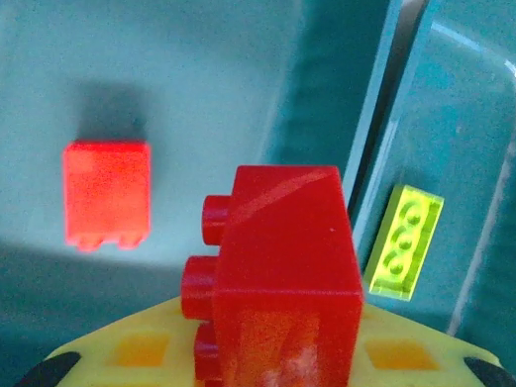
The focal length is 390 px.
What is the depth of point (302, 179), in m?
0.075
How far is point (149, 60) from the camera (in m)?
0.182
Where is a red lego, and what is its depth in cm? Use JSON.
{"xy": [277, 298], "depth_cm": 5.1}
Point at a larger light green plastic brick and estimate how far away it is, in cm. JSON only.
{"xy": [411, 216], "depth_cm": 23.4}
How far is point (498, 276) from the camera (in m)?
0.256
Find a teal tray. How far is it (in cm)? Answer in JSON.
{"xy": [481, 127], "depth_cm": 25.3}
